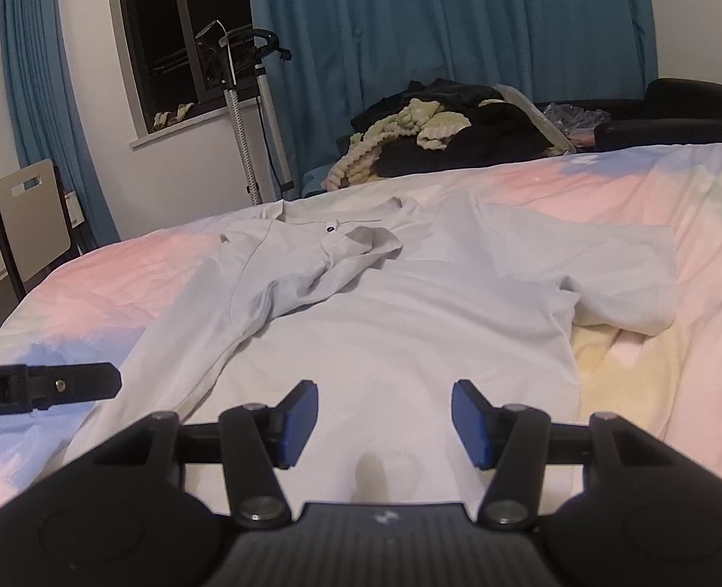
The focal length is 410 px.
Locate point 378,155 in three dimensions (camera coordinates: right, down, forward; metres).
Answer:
(0.053, -0.448, 1.297)

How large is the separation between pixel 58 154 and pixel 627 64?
2633mm

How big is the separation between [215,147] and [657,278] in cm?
171.3

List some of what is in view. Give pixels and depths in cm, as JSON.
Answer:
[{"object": "pale grey-blue T-shirt", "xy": [394, 321], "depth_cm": 31.6}, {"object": "chair", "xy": [33, 221], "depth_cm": 103.3}]

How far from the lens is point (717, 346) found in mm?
221

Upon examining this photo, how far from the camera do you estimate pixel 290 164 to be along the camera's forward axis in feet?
4.551

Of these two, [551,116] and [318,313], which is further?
[551,116]

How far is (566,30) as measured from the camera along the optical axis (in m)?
1.286

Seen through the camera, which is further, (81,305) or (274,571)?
(81,305)

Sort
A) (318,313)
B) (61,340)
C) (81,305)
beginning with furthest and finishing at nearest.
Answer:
1. (81,305)
2. (61,340)
3. (318,313)

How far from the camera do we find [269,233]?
528 mm

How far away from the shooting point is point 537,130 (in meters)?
1.128

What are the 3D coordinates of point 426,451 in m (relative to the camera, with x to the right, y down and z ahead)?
(0.035, 0.086, 0.214)

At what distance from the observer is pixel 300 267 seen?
1.453ft

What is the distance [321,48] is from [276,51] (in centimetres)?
33.1

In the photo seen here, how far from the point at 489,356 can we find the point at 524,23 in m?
1.581

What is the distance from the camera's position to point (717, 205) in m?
0.371

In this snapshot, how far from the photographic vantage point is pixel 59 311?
0.509m
